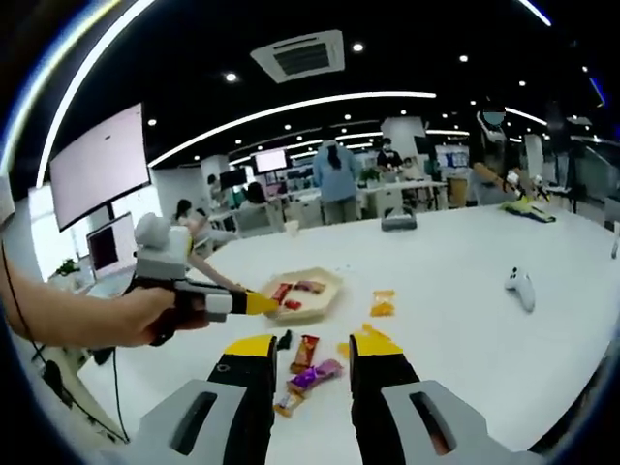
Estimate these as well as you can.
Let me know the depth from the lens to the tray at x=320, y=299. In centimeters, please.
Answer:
46.6 centimetres
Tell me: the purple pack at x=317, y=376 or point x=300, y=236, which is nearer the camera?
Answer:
The purple pack at x=317, y=376
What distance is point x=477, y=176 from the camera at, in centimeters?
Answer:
102.5 centimetres
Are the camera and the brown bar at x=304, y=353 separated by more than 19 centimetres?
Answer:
Yes
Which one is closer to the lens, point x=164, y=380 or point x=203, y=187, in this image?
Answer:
Point x=164, y=380
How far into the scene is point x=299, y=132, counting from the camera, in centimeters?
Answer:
485.3 centimetres
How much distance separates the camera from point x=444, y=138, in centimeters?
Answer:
456.9 centimetres
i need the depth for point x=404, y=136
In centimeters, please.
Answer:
467.3 centimetres
